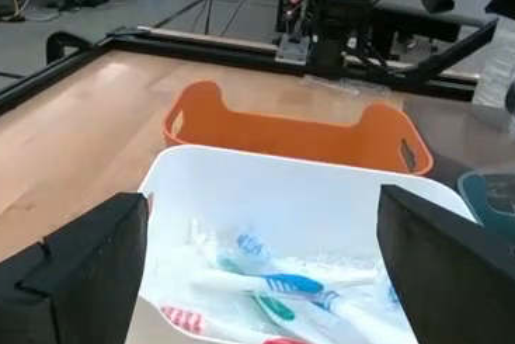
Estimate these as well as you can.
> how much further forward from fingertips to the orange plastic tray at (379,143)
(A) 297 millimetres (B) 189 millimetres
(A)
> Which way, and how far, should the hand shift sideways to be centered on the orange plastic tray at (379,143)?
(A) left: 138 millimetres (B) right: 138 millimetres
(B)
